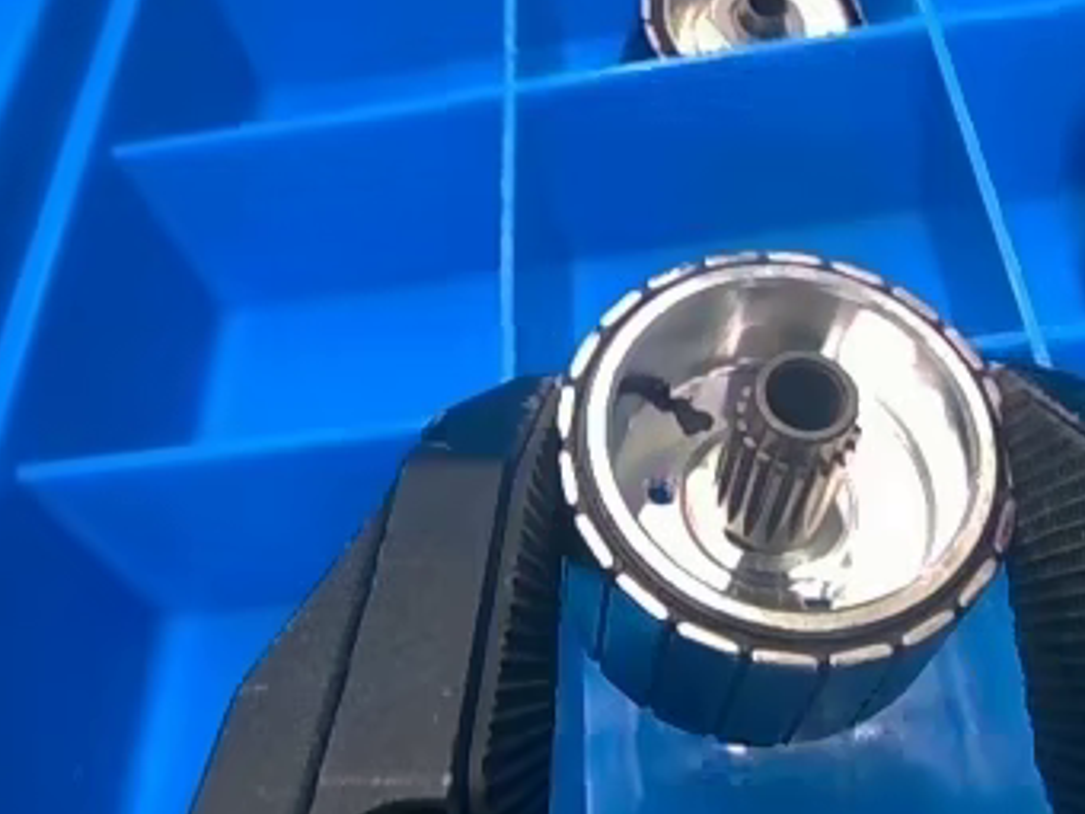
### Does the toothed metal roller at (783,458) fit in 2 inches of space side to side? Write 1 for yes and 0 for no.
1

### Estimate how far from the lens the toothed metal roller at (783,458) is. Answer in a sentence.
The camera is separated from the toothed metal roller at (783,458) by 3.4 inches.

